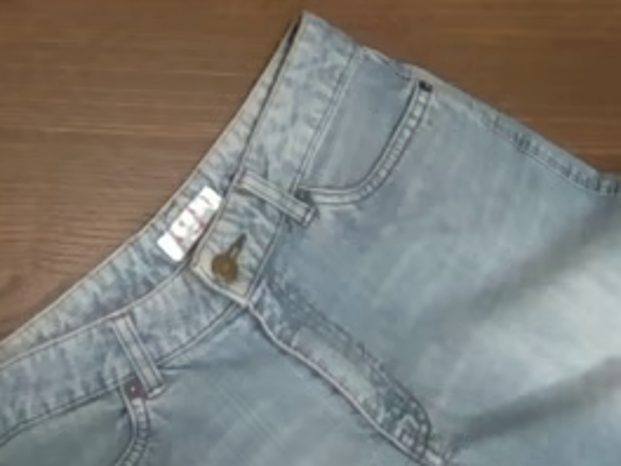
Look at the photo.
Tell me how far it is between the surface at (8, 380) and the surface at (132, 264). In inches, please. Approx. 4.0 inches
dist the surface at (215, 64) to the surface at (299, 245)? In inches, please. Approx. 5.1 inches
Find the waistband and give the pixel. (194, 245)
